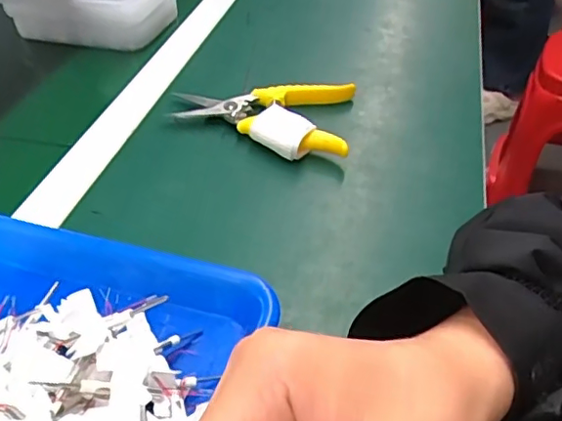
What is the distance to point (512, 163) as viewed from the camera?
53.54 inches

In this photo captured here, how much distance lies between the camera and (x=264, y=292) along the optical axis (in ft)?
1.062

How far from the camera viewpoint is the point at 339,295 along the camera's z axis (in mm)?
363

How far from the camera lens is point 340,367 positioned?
0.174m

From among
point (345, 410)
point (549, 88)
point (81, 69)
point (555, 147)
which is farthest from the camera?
point (555, 147)

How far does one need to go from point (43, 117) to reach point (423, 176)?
20.59 inches

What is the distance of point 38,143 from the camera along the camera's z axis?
761 millimetres

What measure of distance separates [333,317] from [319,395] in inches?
7.33

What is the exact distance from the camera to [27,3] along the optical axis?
23.76 inches

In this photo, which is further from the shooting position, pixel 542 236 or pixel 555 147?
pixel 555 147

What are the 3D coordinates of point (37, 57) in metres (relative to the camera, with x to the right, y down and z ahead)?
(-0.294, -0.185, 0.664)

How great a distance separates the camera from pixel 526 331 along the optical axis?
22.0cm

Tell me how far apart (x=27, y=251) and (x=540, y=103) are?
3.570ft

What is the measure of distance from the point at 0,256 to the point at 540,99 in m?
1.092

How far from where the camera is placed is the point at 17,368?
10.52 inches

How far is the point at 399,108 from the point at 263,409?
402 millimetres

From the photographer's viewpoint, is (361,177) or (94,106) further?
(94,106)

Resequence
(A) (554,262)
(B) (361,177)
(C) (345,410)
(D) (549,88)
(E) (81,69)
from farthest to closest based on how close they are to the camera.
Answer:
(D) (549,88)
(E) (81,69)
(B) (361,177)
(A) (554,262)
(C) (345,410)

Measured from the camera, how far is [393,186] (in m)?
0.440

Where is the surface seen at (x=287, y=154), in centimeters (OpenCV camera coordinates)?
(0.6, -4.5, 45.5)

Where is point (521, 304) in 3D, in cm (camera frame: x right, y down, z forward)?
(9.8, 3.8, 23.3)

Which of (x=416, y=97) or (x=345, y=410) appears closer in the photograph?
(x=345, y=410)

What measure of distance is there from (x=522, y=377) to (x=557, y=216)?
0.489ft
